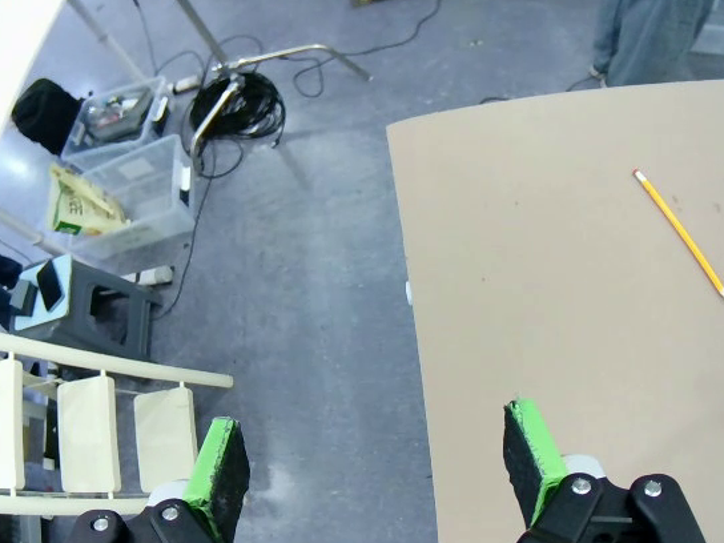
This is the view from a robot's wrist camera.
Checking: how far is the pencil seen at (683, 234) from my camera right now? 445 mm
Depth to the surface at (221, 333), please. 1545 mm
How far away from the viewer does the white rack seen at (60, 417) sit? 1100 mm
From the camera's viewpoint, is the surface at (458, 422) closer in than the surface at (383, 515)? yes
What margin of depth does the surface at (305, 362) have over the surface at (489, 210)? 919 mm
What distance separates the white rack seen at (60, 417) from the pencil seen at (683, 234)? 1416 mm
What's the depth to the surface at (71, 305)? 1231 mm
Depth estimate for the surface at (618, 301), please. 445 mm
